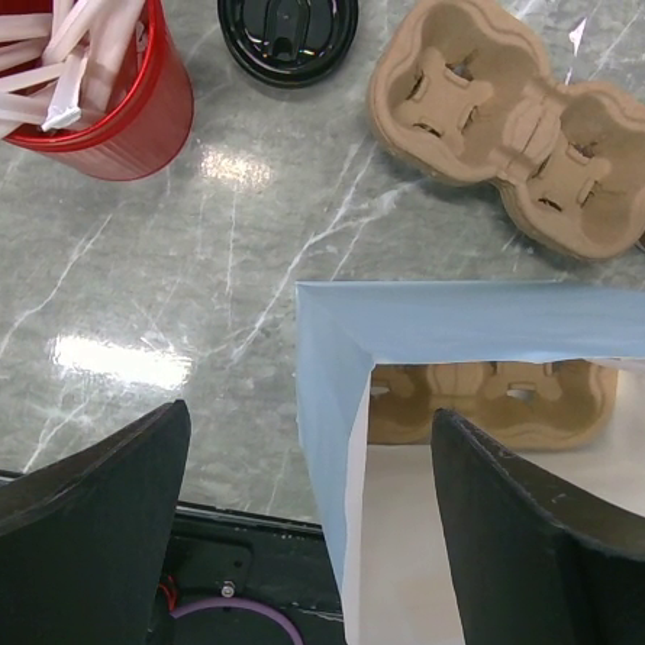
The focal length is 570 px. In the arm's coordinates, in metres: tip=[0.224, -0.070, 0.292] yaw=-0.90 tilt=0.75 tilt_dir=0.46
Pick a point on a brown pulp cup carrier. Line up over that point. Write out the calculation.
Brown pulp cup carrier: at (470, 105)
Spot straight below the gripper: (256, 319)
Gap right in the image ≈ 0.148 m
Gap up in the image ≈ 0.153 m
Image right, in the arm's axes = (cos(yaw), sin(yaw)) = (cos(-0.90), sin(-0.90)) = (0.622, -0.783)
Image up, in the arm's axes = (-sin(yaw), cos(yaw)) = (0.783, 0.622)
Move = gap right × image right + gap up × image up = 0.148 × (0.622, -0.783) + 0.153 × (0.783, 0.622) = (0.212, -0.021) m
Target = tip + move = (0.224, -0.070) + (0.212, -0.021) = (0.436, -0.091) m
Length of the move = √(0.212² + (-0.021)²) = 0.213 m
Lined up to begin with (within 0.02 m)? 0.213 ≥ 0.02, so no
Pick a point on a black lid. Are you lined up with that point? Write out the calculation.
Black lid: at (286, 42)
Spot straight below the gripper: (256, 319)
Gap right in the image ≈ 0.020 m
Gap up in the image ≈ 0.188 m
Image right, in the arm's axes = (cos(yaw), sin(yaw)) = (cos(-0.90), sin(-0.90)) = (0.622, -0.783)
Image up, in the arm's axes = (-sin(yaw), cos(yaw)) = (0.783, 0.622)
Move = gap right × image right + gap up × image up = 0.020 × (0.622, -0.783) + 0.188 × (0.783, 0.622) = (0.160, 0.101) m
Target = tip + move = (0.224, -0.070) + (0.160, 0.101) = (0.384, 0.031) m
Length of the move = √(0.160² + 0.101²) = 0.189 m
Lined up (within 0.02 m)? 0.189 ≥ 0.02, so no
